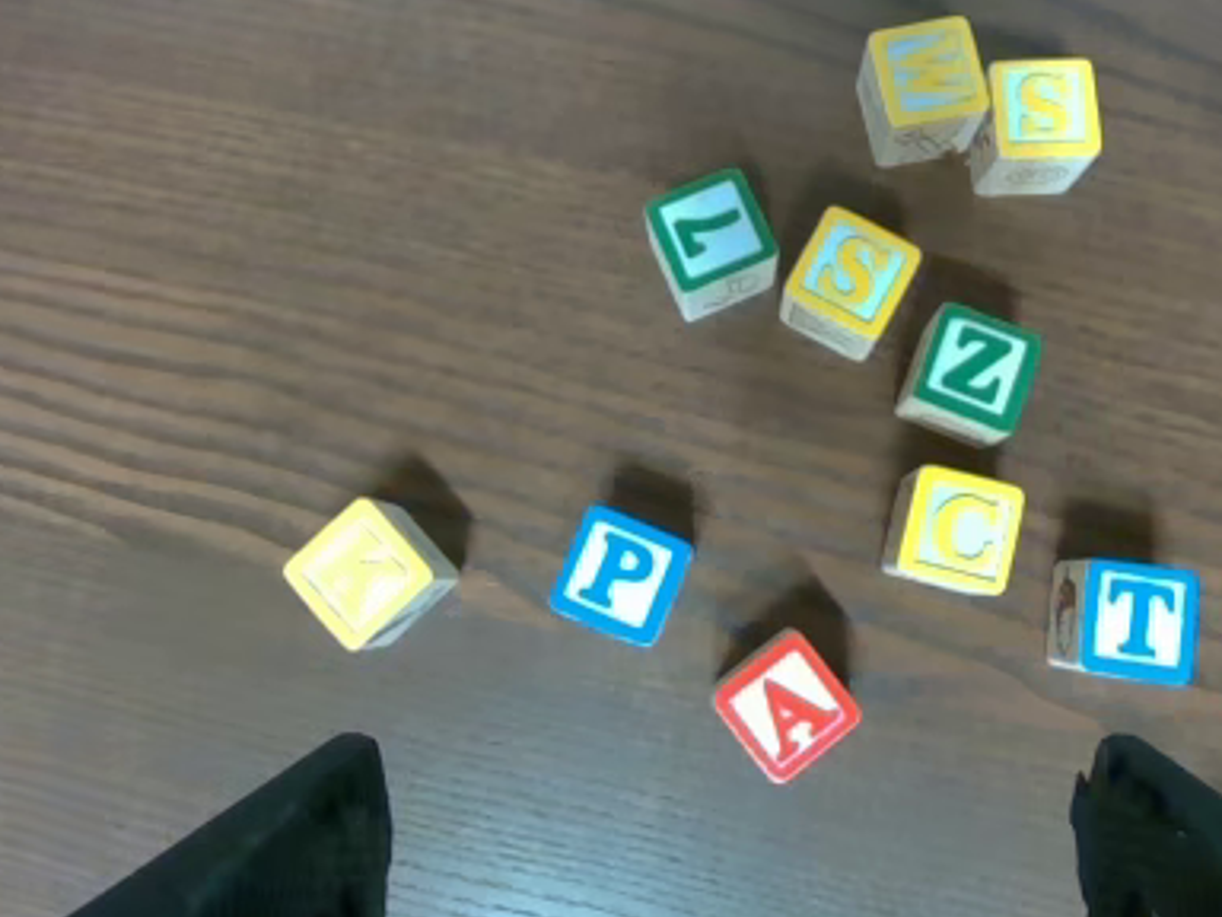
> Sweeping your eyes across this photo in one direction, from which side, right or left, should you start so that the yellow cube near (854,272) is seen before the yellow block near (1045,90)?
left
> To pass between the yellow block near (1045,90) and the yellow cube near (854,272) without going around either, which side of the yellow block near (1045,90) should the fingers skim past, right or left?
left
> Say someone nudges the green cube near (965,386) straight toward the middle of the picture. Would it slide left or right?
left
> If the image were mistakenly rotated 180 degrees, which side of centre would the green cube near (965,386) land on, left or right?
left
